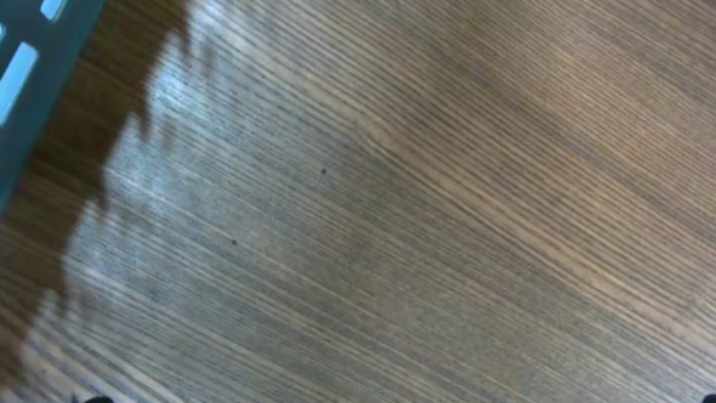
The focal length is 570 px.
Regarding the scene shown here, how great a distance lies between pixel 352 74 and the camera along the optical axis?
0.780ft

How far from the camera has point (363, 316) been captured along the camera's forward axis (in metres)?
0.228

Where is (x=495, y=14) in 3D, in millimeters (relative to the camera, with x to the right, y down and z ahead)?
(60, -80, 242)

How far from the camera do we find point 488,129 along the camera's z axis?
9.34 inches

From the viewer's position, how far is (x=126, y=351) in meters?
0.225

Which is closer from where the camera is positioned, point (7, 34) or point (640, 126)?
point (7, 34)

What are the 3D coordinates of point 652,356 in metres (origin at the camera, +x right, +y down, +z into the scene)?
(0.127, 0.067, 0.230)

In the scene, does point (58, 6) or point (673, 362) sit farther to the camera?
point (673, 362)

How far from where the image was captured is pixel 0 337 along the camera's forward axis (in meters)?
0.224

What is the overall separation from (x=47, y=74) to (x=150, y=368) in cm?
11.3

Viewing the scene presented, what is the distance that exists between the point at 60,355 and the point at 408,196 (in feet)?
0.486

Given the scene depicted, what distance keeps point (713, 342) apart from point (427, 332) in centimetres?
12.8

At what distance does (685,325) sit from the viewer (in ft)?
0.760

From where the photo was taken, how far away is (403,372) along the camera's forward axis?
8.92 inches

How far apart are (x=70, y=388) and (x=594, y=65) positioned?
0.825 feet

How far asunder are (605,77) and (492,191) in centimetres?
7.2

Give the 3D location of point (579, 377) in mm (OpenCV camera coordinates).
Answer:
(94, 75, 228)

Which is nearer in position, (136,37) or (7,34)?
(7,34)

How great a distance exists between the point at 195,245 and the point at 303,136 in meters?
0.061

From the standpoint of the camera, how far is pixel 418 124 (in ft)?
0.776

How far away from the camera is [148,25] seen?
23.7 cm
